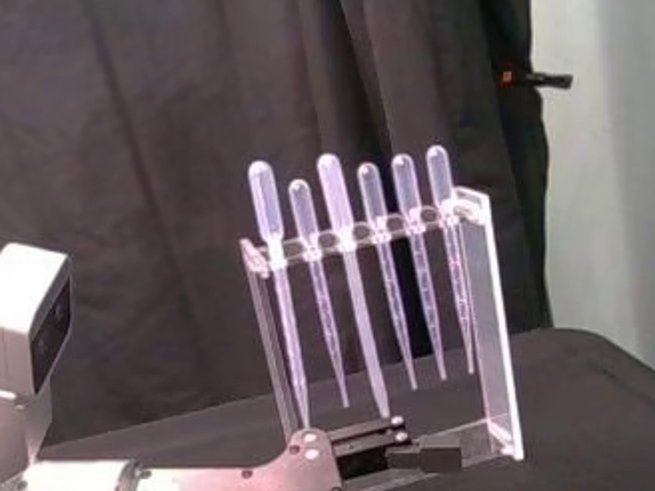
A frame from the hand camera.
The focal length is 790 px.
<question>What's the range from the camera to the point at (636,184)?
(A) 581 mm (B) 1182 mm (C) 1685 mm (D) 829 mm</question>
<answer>B</answer>
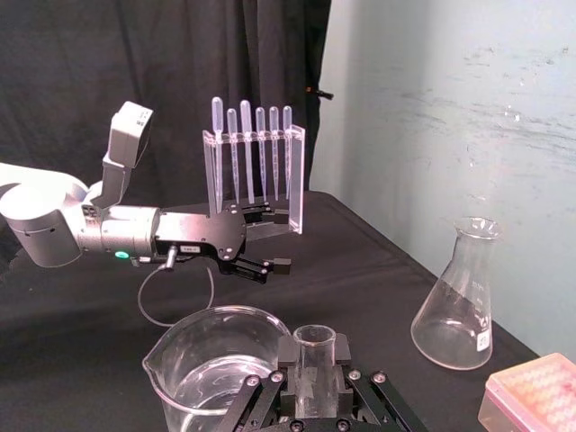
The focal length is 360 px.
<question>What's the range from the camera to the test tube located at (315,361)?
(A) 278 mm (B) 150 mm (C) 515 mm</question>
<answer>B</answer>
